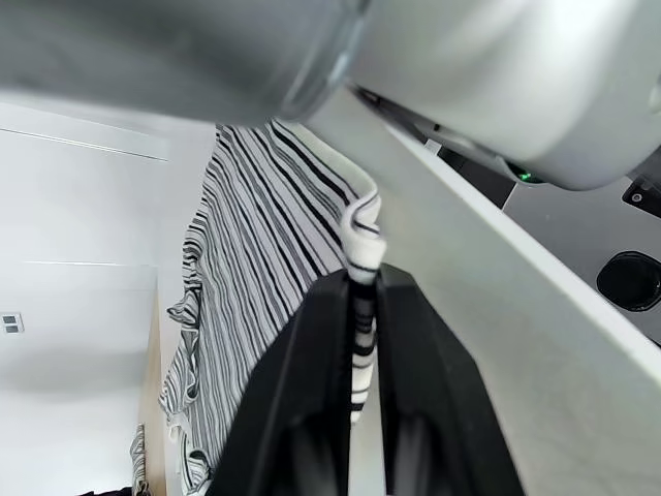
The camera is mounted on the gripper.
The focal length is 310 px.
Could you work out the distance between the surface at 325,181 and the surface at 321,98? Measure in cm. 3.0
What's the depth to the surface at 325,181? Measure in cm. 12.2
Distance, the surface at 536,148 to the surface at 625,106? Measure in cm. 3.5
